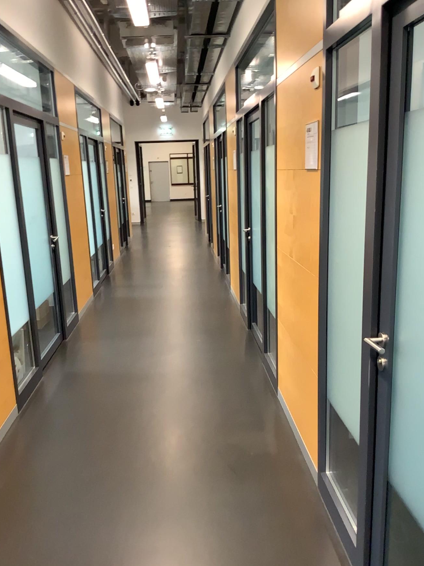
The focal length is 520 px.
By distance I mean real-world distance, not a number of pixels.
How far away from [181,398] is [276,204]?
1564mm

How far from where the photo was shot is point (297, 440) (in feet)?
9.93

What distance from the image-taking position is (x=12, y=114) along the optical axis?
12.8ft

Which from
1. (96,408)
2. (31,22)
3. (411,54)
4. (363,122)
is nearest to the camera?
(363,122)

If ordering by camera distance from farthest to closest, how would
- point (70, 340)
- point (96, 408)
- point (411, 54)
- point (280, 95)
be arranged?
point (70, 340)
point (96, 408)
point (280, 95)
point (411, 54)

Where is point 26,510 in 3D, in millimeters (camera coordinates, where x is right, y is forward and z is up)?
(-903, 2519, -1106)

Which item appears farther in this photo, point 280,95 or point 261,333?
point 261,333

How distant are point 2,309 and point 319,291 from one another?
2046 millimetres

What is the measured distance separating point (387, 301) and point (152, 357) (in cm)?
307

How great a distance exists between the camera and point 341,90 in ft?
6.78

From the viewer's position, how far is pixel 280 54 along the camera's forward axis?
261cm

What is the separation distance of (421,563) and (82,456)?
5.96ft

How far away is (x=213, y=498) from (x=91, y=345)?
2.58 meters

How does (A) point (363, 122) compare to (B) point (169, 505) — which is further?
(B) point (169, 505)

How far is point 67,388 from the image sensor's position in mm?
3891

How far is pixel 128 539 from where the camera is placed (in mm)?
2296

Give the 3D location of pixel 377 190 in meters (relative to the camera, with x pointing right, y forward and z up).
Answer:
(0.53, 1.66, 0.30)

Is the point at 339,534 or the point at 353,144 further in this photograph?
the point at 339,534

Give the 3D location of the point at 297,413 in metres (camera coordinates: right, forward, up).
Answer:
(0.51, 3.06, -0.77)

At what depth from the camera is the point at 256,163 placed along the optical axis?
4649 mm

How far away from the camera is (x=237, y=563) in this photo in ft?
7.04

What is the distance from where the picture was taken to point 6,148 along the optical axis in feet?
12.5

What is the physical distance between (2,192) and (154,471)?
2.18 m
